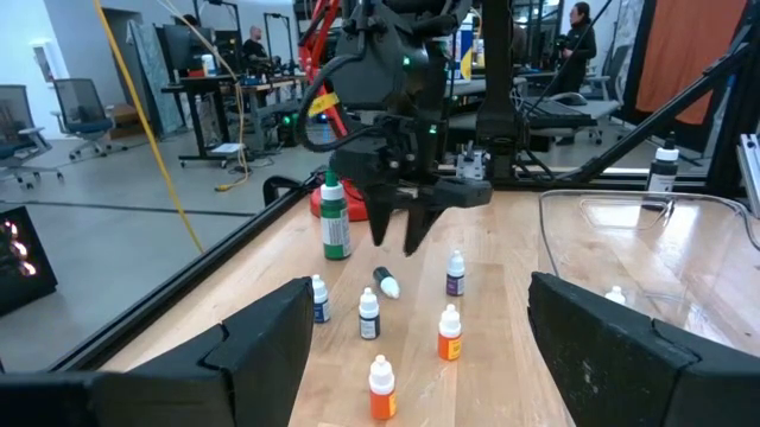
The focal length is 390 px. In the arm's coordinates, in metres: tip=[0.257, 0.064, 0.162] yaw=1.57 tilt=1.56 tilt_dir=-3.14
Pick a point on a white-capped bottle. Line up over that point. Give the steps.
White-capped bottle: pixel (368, 301)
Where the gripper would land: below the image
Gap right in the image ≈ -0.029 m
Gap up in the image ≈ 0.196 m
Image right, in the arm's axes = (cos(yaw), sin(yaw)) = (cos(1.57), sin(1.57)) = (0.001, 1.000)
Image up, in the arm's axes = (-sin(yaw), cos(yaw)) = (-1.000, 0.001)
Move = gap right × image right + gap up × image up = -0.029 × (0.001, 1.000) + 0.196 × (-1.000, 0.001) = (-0.196, -0.029) m
Goal = tip + move = (0.257, 0.064) + (-0.196, -0.029) = (0.061, 0.035) m
Length of the move = √((-0.196)² + (-0.029)²) = 0.198 m
Already lined up (within 0.02 m)? 0.198 ≥ 0.02, so no
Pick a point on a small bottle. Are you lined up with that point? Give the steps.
Small bottle: pixel (449, 326)
Where the gripper would land: below the image
Gap right in the image ≈ 0.037 m
Gap up in the image ≈ 0.162 m
Image right, in the arm's axes = (cos(yaw), sin(yaw)) = (cos(1.57), sin(1.57)) = (0.001, 1.000)
Image up, in the arm's axes = (-sin(yaw), cos(yaw)) = (-1.000, 0.001)
Move = gap right × image right + gap up × image up = 0.037 × (0.001, 1.000) + 0.162 × (-1.000, 0.001) = (-0.162, 0.037) m
Goal = tip + move = (0.257, 0.064) + (-0.162, 0.037) = (0.095, 0.101) m
Length of the move = √((-0.162)² + 0.037²) = 0.166 m
Lined up (within 0.02 m)? 0.166 ≥ 0.02, so no
